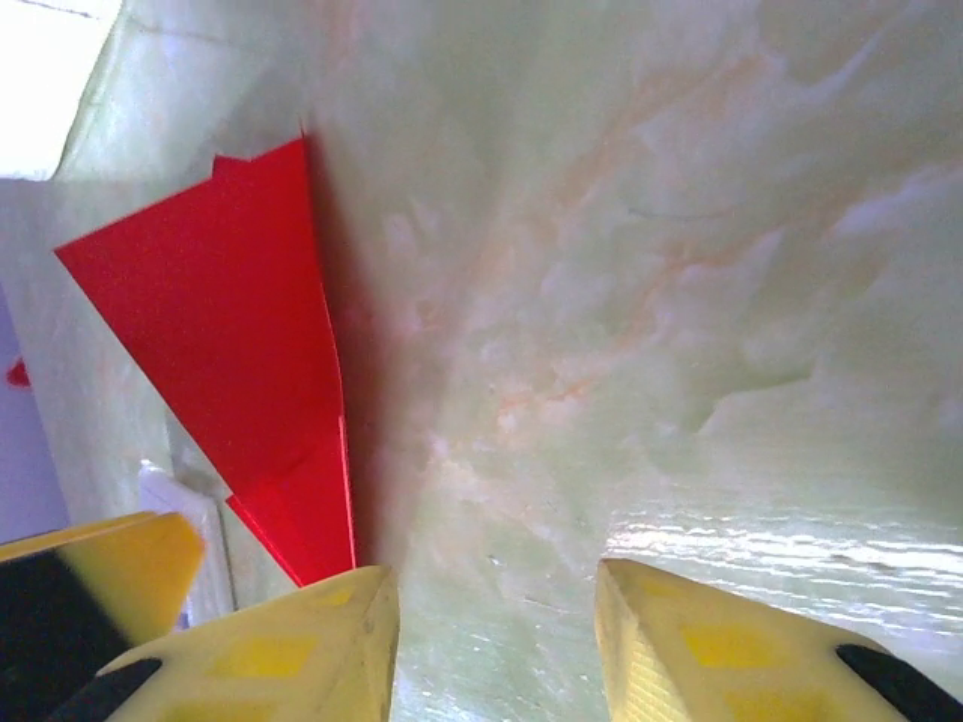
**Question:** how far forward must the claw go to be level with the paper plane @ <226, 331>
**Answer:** ~10.8 cm

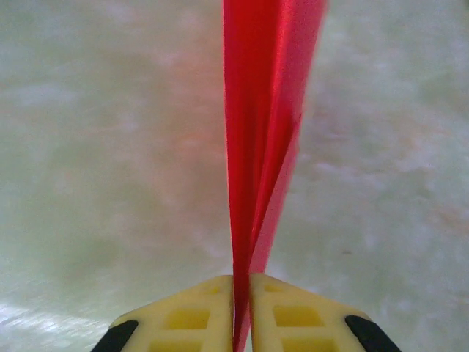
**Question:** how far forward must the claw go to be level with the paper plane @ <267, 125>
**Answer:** ~10.8 cm

